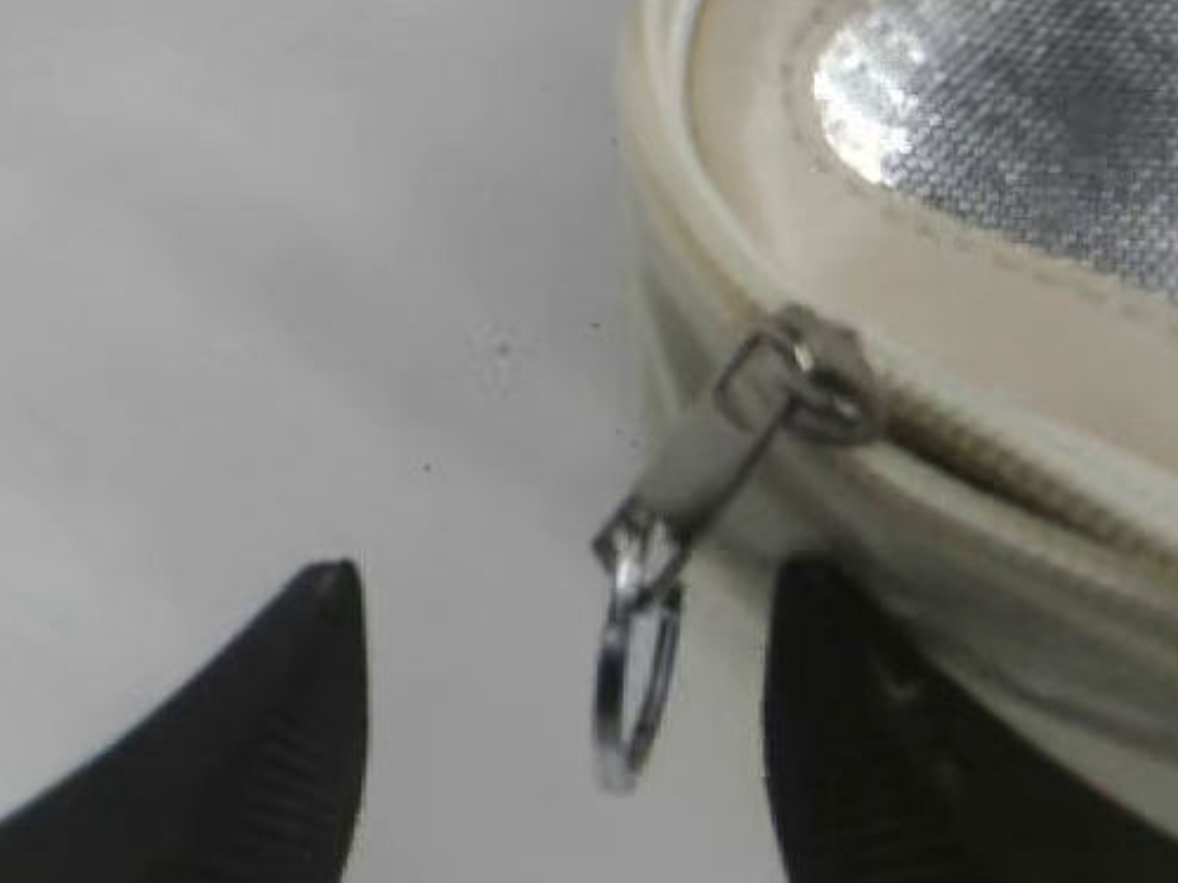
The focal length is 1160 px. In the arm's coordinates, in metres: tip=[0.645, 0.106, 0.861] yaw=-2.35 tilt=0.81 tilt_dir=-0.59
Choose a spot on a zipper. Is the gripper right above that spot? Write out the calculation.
Zipper: at (1009, 454)
Spot straight below the gripper: (667, 750)
Error right in the picture: about 0.039 m
Error up in the picture: about 0.009 m
Picture right, in the arm's axes = (cos(yaw), sin(yaw)) = (cos(-2.35), sin(-2.35)) = (-0.703, -0.711)
Picture up, in the arm's axes = (-sin(yaw), cos(yaw)) = (0.711, -0.703)
Move = error right * picture right + error up * picture up = 0.039 * (-0.703, -0.711) + 0.009 * (0.711, -0.703) = (-0.021, -0.034) m
Goal = tip + move = (0.645, 0.106) + (-0.021, -0.034) = (0.624, 0.072) m
Distance to move = sqrt((-0.021)^2 + (-0.034)^2) = 0.040 m
Lined up (within 0.02 m)? 0.040 >= 0.02, so no
